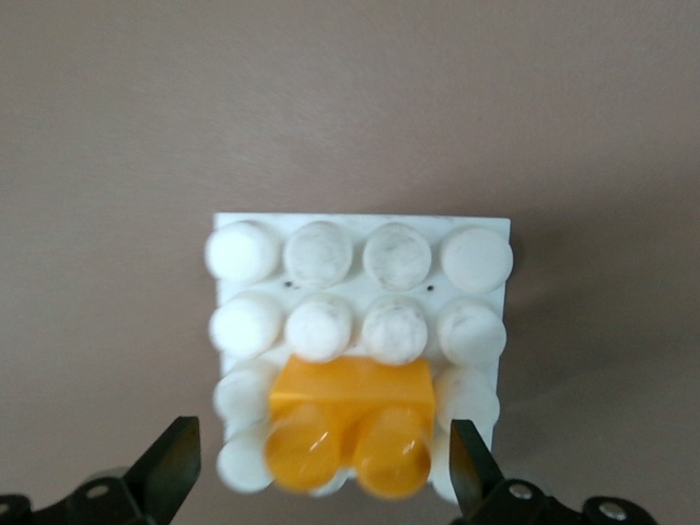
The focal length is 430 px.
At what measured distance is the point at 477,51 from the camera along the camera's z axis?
16.7 centimetres

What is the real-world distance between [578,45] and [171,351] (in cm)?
21.6

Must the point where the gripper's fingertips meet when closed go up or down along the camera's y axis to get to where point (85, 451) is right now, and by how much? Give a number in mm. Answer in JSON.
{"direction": "down", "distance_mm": 28}

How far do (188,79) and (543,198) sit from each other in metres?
0.15

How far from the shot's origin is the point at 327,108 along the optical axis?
0.17 meters

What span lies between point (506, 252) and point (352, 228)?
0.201ft

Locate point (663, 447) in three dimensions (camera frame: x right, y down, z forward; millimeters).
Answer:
(141, 82, 192)

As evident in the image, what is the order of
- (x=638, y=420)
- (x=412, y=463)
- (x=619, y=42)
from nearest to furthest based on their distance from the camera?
1. (x=412, y=463)
2. (x=619, y=42)
3. (x=638, y=420)

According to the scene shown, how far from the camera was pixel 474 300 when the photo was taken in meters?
0.17

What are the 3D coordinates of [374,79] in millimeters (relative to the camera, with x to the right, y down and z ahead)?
(9, -76, 170)

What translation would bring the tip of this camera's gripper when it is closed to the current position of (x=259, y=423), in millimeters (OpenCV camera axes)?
(-28, 2, 10)

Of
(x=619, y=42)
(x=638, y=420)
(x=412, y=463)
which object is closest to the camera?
(x=412, y=463)

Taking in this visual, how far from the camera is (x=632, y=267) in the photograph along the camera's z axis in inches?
7.02

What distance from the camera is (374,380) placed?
0.16m

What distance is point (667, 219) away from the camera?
174mm

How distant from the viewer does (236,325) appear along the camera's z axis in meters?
0.17

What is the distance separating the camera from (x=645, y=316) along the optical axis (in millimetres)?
182

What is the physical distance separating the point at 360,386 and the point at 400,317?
0.03 metres

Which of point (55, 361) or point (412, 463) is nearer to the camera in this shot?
point (412, 463)

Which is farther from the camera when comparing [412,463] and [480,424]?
[480,424]

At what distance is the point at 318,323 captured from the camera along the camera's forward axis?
0.17 metres

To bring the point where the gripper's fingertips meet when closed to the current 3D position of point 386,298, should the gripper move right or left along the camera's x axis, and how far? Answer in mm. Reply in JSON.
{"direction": "right", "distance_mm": 24}

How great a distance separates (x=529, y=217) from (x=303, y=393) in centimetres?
11.6

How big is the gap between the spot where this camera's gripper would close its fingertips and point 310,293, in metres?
0.05

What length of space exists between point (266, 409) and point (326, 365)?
0.03m

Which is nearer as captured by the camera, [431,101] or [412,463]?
[412,463]

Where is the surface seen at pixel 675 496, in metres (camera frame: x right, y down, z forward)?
(0.149, 0.106, 0.195)
